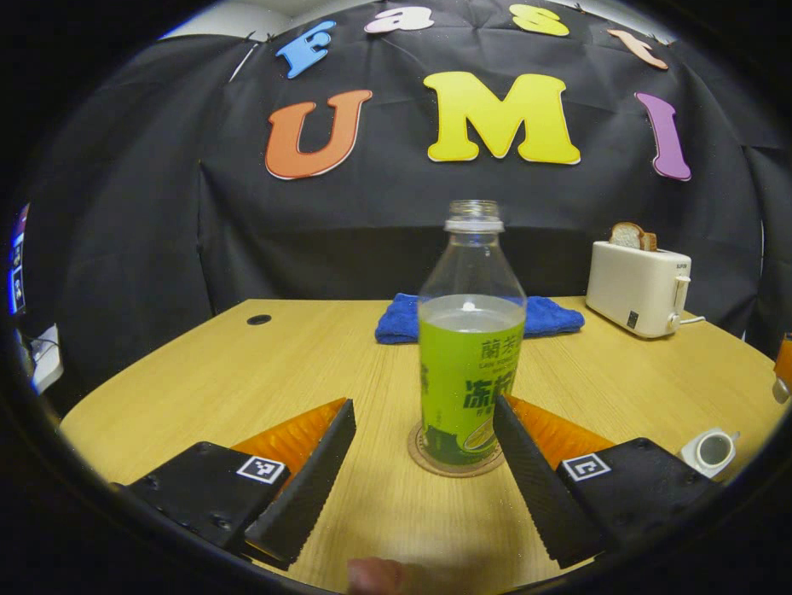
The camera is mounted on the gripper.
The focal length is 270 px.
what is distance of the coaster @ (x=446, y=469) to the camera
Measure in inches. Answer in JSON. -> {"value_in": 6.0}
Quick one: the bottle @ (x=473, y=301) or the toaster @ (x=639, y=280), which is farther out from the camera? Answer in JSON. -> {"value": "toaster"}
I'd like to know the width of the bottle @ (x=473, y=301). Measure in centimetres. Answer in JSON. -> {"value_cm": 5.1}
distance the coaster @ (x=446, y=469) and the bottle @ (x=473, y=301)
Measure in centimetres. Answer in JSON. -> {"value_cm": 13.8}
